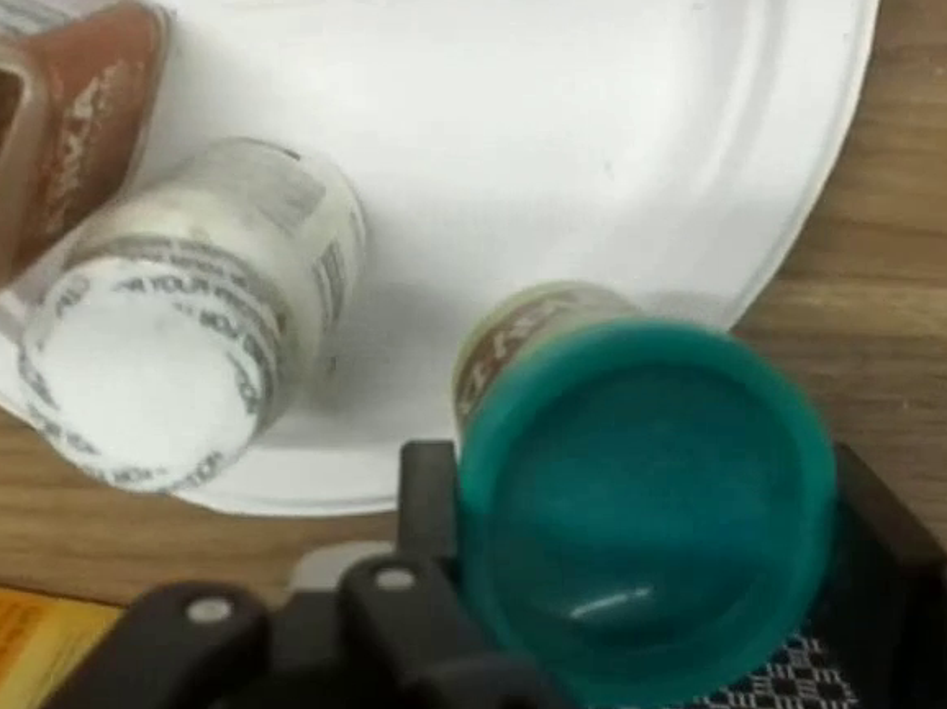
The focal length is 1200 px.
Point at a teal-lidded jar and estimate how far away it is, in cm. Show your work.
Position in the image: (647, 452)
Endpoints: (643, 313), (643, 706)
Size in pixels = 706 − 313 = 393 px
Physical size ≈ 5.1 cm
Depth = focal length × physical size ÷ size in pixels = 1200 × 5.1 ÷ 393 = 15.6 cm
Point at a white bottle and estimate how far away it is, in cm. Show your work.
Position in the image: (176, 338)
Endpoints: (64, 247), (314, 370)
Size in pixels = √((314 − 64)² + (370 − 247)²) = 279 px
Physical size ≈ 4.6 cm
Depth = focal length × physical size ÷ size in pixels = 1200 × 4.6 ÷ 279 = 19.8 cm
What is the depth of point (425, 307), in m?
0.265
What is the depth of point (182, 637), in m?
0.112
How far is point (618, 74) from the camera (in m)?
0.241
